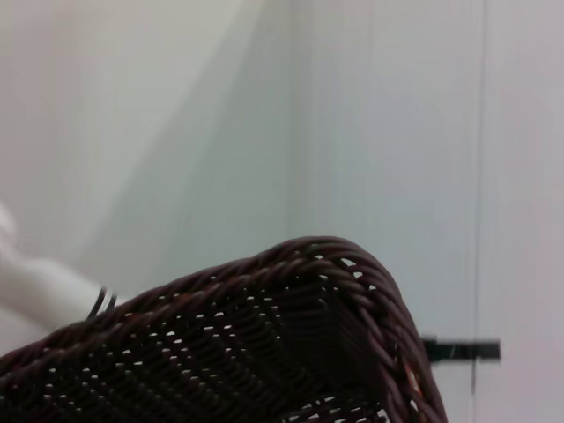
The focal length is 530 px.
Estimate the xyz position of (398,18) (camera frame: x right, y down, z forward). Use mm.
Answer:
(136, -239, 663)

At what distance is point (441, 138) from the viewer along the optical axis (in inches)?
25.26

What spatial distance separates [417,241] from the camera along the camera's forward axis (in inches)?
25.50

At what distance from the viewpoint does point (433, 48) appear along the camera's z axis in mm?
648

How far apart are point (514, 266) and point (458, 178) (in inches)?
4.64

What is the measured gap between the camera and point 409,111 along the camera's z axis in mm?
655

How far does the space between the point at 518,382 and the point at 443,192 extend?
0.23 meters

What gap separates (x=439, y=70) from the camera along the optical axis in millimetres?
645

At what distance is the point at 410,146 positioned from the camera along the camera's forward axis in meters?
0.65

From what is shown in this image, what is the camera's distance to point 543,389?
597 mm

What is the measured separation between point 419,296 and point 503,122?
22.6 centimetres

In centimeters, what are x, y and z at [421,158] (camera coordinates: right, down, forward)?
(16.2, -6.6, 64.8)

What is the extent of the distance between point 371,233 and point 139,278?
282 mm

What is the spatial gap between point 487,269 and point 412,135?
7.12 inches

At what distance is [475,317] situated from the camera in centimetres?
62.3

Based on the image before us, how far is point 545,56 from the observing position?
607 mm

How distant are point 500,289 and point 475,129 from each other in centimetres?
18.7

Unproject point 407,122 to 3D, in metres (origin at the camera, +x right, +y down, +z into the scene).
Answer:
(0.146, -0.111, 0.655)
